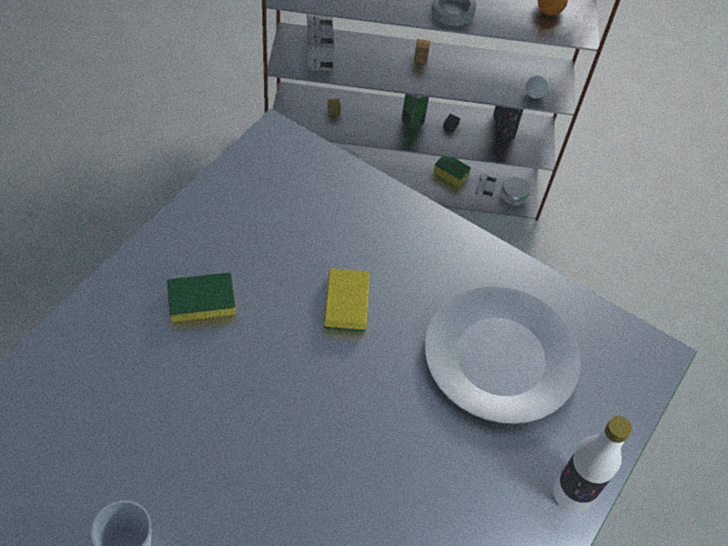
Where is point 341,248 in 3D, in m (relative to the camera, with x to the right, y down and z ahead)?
(-0.038, -0.041, 1.580)

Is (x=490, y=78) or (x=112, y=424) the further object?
(x=490, y=78)

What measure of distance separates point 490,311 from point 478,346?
0.07m

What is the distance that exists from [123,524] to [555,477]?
62.6 cm

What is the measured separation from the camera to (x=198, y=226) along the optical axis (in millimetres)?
1586

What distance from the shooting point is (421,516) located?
1.32 metres

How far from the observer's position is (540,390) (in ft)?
4.74

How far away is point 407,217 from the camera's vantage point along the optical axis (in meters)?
1.63

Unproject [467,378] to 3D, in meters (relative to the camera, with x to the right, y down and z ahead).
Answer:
(0.163, 0.166, 1.452)

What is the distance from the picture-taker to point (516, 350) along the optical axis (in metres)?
1.49

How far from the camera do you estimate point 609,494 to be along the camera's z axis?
4.472 feet

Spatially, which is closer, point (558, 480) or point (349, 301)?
point (558, 480)

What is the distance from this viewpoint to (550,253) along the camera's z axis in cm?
261.8

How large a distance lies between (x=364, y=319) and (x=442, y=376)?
0.505ft

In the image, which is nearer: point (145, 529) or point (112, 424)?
point (145, 529)

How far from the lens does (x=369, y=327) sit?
4.908 feet

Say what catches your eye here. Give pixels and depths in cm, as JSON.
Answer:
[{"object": "bottle", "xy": [591, 466], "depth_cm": 122.6}, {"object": "plate", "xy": [502, 354], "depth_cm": 148.0}, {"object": "sponge", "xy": [347, 299], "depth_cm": 149.3}]

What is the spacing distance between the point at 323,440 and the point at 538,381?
1.162 ft
